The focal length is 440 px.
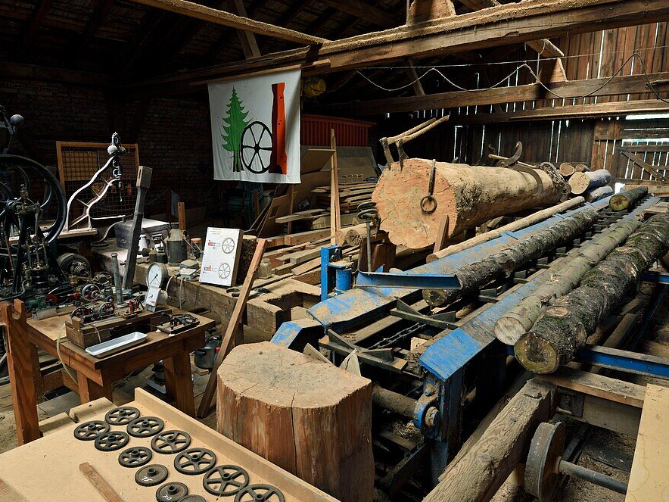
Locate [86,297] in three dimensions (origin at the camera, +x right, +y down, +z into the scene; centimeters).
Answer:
(-202, 38, 352)

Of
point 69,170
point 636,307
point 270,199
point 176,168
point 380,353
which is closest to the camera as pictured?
point 380,353

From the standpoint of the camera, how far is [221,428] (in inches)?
58.0

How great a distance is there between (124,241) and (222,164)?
219 cm

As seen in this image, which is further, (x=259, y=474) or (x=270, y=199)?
(x=270, y=199)

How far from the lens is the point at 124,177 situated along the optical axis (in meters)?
7.75

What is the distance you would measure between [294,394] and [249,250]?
3.79m

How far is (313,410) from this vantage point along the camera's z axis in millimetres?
1214

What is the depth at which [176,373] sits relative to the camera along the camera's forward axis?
10.9 ft

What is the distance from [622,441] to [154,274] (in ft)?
12.7

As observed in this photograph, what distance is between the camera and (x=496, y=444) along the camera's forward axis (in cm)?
174

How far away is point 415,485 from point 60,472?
194 centimetres

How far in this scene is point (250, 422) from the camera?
1326mm

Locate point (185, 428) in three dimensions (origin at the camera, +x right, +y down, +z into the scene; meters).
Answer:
(-0.54, 0.64, 1.57)

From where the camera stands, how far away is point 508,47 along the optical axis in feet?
38.8

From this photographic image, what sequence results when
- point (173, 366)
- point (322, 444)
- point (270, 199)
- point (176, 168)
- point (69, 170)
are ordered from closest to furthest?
point (322, 444) → point (173, 366) → point (69, 170) → point (270, 199) → point (176, 168)

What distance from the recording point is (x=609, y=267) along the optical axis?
343 centimetres

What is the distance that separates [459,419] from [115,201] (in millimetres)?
7502

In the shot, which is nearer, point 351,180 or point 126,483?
point 126,483

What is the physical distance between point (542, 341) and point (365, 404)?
48.2 inches

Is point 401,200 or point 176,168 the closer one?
point 401,200

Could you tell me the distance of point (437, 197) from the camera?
4.62m

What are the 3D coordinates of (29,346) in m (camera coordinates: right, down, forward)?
(-1.75, 0.54, 2.45)
